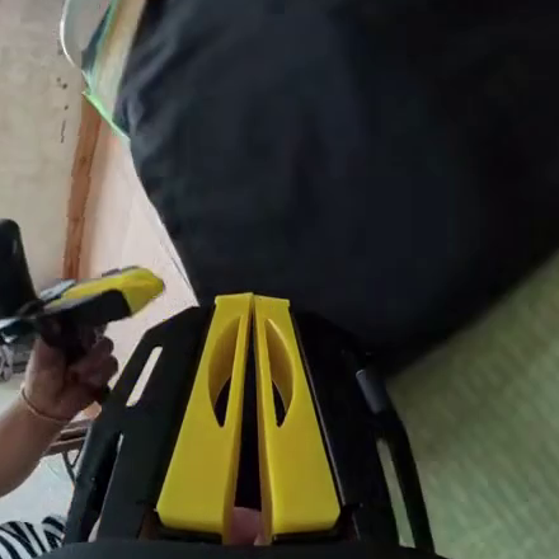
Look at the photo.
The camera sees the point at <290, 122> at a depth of 16.8 cm.
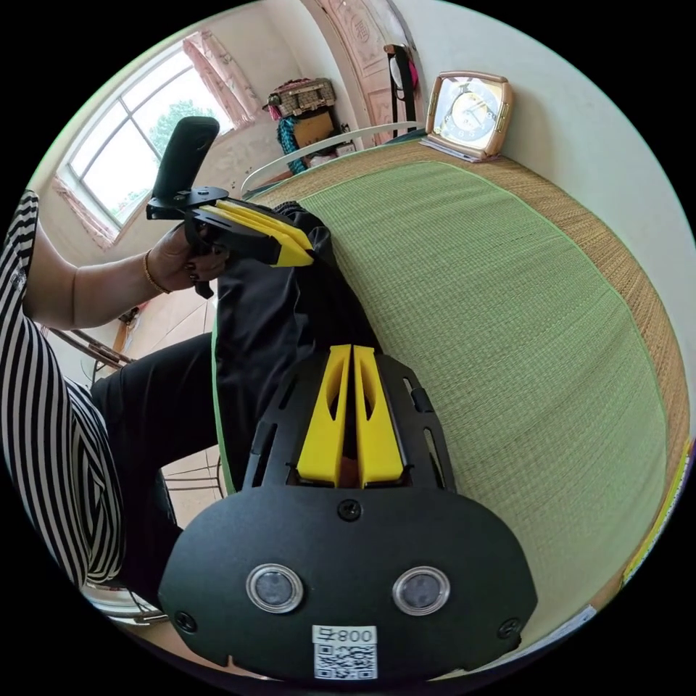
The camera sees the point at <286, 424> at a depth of 7.4 cm.
